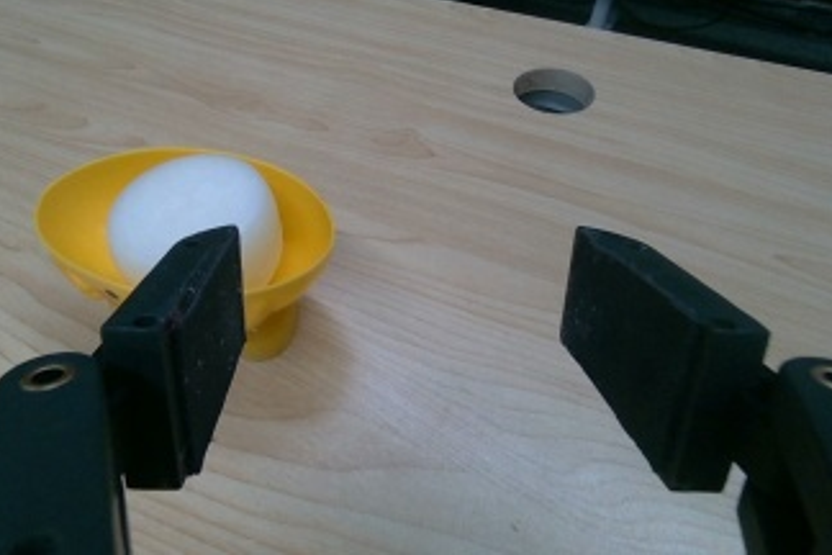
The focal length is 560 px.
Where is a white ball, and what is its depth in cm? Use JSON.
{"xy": [201, 191], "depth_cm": 21.1}
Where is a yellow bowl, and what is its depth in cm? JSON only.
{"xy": [80, 193], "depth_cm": 24.0}
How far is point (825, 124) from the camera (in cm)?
31.9
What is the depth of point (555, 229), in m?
0.278
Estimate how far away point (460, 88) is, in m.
0.359
